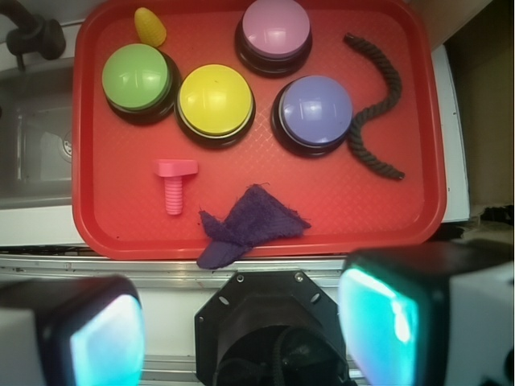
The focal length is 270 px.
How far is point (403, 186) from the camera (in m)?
0.30
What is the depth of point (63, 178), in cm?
30.2
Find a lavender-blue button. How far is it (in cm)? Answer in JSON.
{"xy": [314, 112], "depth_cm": 26.7}
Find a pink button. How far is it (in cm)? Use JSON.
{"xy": [275, 34], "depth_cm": 27.4}
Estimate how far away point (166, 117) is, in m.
0.29
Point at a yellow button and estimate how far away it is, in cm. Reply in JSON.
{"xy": [215, 101], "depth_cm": 26.4}
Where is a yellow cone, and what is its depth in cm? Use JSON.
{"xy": [150, 26], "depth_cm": 28.4}
